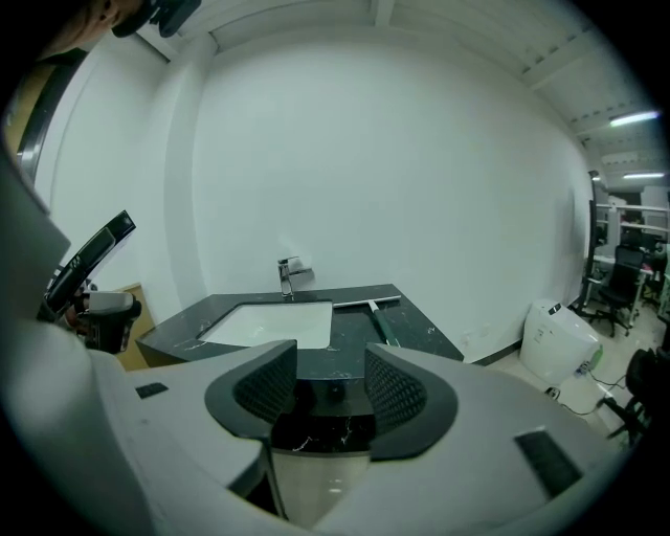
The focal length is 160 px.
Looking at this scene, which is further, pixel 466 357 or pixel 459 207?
pixel 466 357

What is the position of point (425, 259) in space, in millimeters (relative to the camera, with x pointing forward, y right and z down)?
(699, 445, -31)

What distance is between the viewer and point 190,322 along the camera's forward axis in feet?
1.511

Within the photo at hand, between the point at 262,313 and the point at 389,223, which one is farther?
the point at 389,223

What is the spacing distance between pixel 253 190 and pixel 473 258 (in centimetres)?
118.2

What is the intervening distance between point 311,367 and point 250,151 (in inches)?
36.51

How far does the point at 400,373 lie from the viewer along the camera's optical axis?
0.225 ft

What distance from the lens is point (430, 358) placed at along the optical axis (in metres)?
0.073

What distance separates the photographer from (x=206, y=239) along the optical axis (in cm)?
72.0

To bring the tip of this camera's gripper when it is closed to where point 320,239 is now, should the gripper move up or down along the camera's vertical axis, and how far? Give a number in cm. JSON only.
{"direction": "up", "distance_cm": 17.3}

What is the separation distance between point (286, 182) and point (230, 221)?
0.343 metres

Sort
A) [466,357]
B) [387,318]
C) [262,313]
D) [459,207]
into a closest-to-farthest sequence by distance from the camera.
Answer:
[387,318] < [262,313] < [459,207] < [466,357]

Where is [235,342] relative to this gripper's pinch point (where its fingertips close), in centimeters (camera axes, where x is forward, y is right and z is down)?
(27.8, -27.5, 16.9)

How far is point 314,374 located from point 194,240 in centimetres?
90.7

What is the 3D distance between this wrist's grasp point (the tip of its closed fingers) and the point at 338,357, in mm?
255

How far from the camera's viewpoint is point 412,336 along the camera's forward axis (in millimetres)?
343

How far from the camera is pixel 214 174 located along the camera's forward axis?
25.63 inches

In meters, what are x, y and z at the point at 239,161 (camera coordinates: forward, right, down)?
(0.642, -0.474, -0.523)

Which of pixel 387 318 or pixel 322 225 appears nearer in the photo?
pixel 387 318

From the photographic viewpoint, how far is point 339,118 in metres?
0.600

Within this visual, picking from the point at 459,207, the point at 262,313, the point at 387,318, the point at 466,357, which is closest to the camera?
the point at 387,318

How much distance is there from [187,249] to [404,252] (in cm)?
109.0

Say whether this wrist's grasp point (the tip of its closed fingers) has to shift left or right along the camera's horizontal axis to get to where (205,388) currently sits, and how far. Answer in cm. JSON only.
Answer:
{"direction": "left", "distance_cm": 4.4}

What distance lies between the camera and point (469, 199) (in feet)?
2.080

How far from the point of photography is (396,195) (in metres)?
0.657

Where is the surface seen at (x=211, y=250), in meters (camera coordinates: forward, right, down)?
(0.733, -0.658, -0.080)

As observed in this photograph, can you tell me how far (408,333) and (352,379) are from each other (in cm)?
18.8
